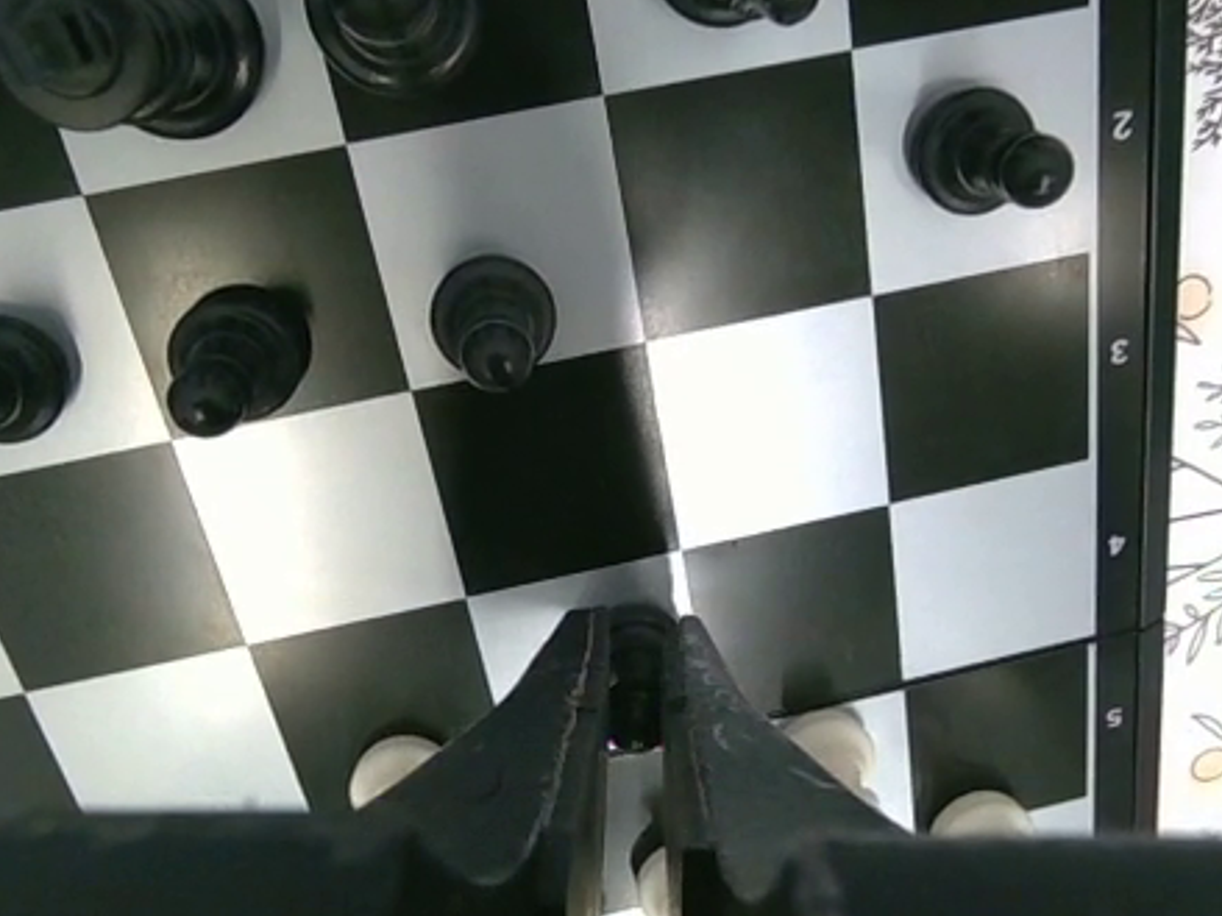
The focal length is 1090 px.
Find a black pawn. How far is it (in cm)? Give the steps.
Pixel: (237, 352)
Edges: (168, 360), (307, 360)
Apparent size = 307 − 168 = 139 px
True size ≈ 1.6 cm
Depth = focal length × true size / apparent size = 1090 × 1.6 / 139 = 12.5 cm
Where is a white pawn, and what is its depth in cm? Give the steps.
Pixel: (986, 811)
Edges: (939, 814), (1028, 814)
Apparent size = 1028 − 939 = 89 px
True size ≈ 1.6 cm
Depth = focal length × true size / apparent size = 1090 × 1.6 / 89 = 19.6 cm
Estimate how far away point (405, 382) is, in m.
0.143
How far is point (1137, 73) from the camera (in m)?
0.141
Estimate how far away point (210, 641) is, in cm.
15.3
